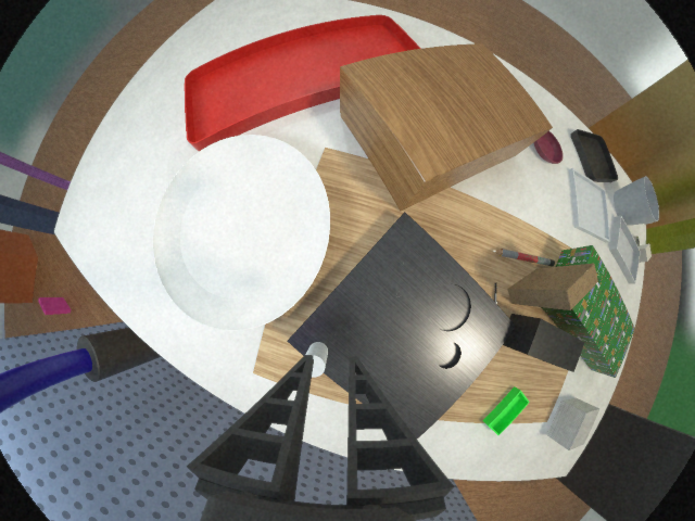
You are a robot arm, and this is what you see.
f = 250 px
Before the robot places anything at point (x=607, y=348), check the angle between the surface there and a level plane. Approximately 1°.
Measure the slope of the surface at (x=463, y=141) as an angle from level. Approximately 0°.
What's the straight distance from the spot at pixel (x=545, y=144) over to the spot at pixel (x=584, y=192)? Approximately 0.126 meters.
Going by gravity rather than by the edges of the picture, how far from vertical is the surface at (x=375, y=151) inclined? Approximately 0°.
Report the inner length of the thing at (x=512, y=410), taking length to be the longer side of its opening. Approximately 0.064 meters.
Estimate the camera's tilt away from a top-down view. Approximately 5°.
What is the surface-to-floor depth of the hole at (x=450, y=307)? Approximately 0.004 meters.
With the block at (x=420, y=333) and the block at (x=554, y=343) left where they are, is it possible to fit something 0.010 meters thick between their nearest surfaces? No.
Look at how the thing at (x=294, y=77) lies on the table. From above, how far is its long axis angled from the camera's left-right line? Approximately 21°.
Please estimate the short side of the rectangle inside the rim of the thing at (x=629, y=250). Approximately 0.083 meters.
